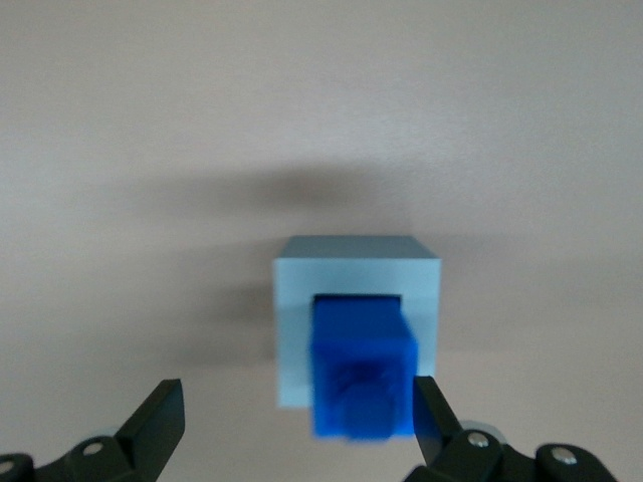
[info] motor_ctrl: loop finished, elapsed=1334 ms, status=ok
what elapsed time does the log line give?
the elapsed time is 1334 ms.
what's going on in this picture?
a robot gripper's two black fingers are open near a dark blue block and a light blue one against a plain pale surface.
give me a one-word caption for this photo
blocks
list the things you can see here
dark blue block, light blue block, black gripper fingers, pale surface
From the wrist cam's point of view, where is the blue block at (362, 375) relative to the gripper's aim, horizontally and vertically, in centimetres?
2.5 right, 0.7 down
